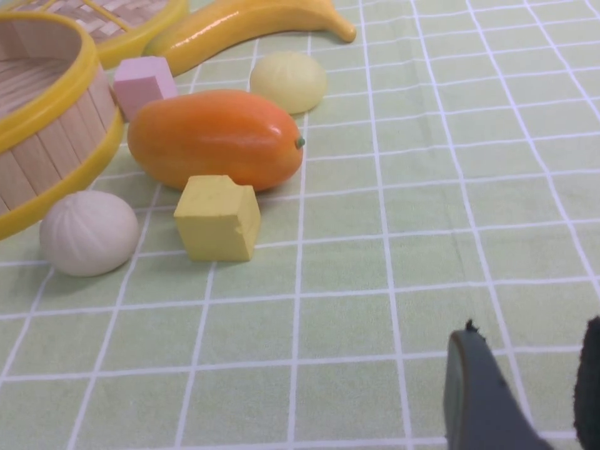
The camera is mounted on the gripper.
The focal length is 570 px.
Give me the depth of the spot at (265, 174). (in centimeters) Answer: 33 centimeters
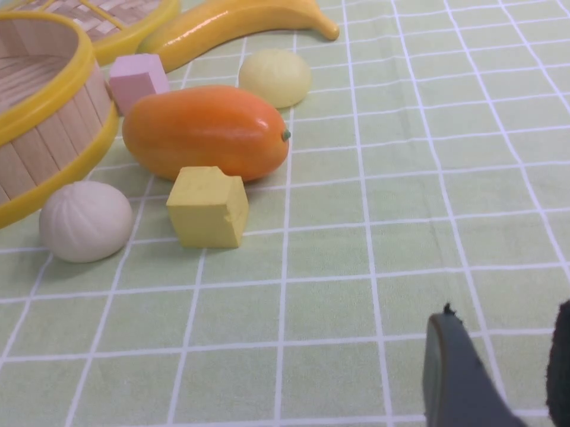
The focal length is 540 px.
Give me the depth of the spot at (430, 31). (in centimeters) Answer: 47 centimeters
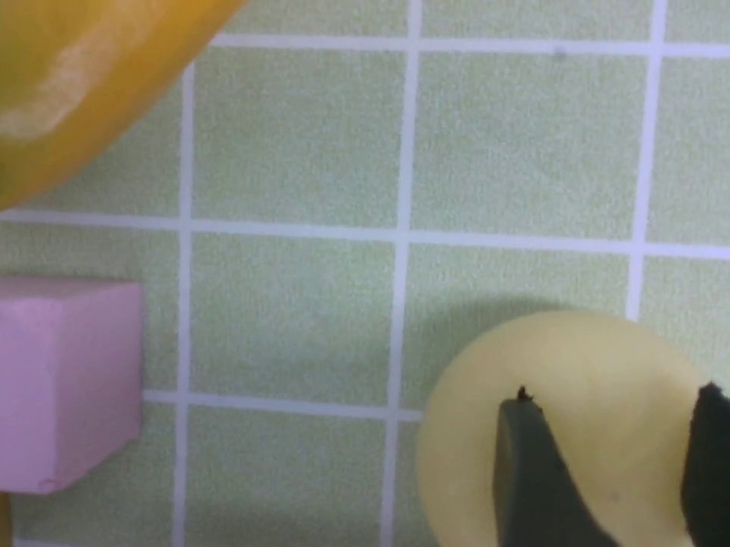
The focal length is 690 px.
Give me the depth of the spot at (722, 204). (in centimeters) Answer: 14 centimeters
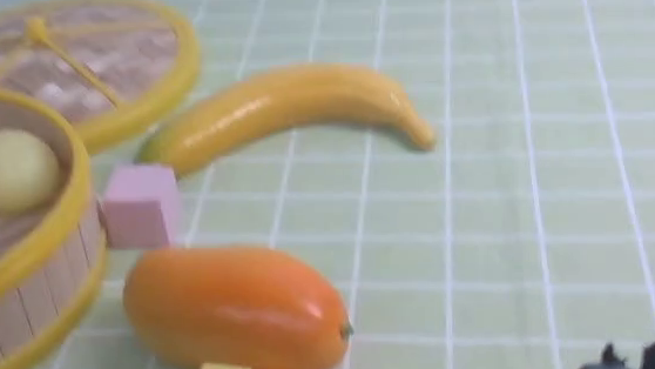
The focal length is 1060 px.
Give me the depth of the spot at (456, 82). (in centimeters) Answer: 70 centimeters
